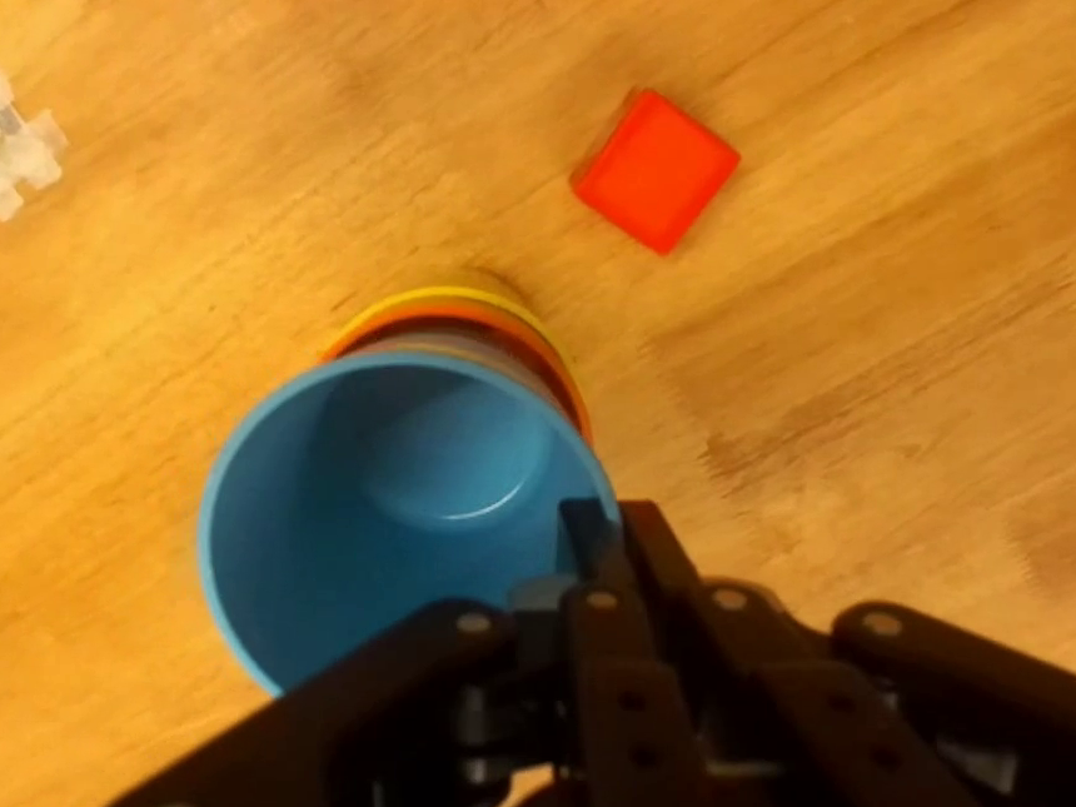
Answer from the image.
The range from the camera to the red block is twenty-eight centimetres.
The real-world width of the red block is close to four centimetres.
